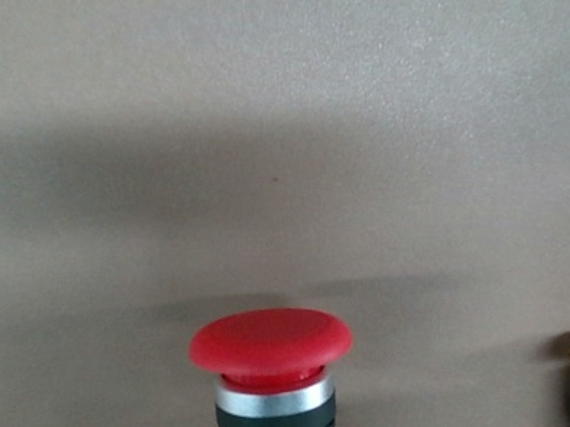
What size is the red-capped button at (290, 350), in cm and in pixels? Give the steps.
Actual size ≈ 3.6 cm
Edges: (190, 350), (347, 350)
Size in pixels = 347 − 190 = 157 px
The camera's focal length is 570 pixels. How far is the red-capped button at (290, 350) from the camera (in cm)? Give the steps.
Distance = focal length × actual size ÷ size in pixels = 570 × 3.6 ÷ 157 = 13.1 cm
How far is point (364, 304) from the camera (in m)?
0.175
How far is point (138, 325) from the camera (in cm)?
17.2
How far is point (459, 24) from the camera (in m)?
0.154
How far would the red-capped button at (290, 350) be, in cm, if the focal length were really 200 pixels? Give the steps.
Distance = focal length × actual size ÷ size in pixels = 200 × 3.6 ÷ 157 = 4.6 cm
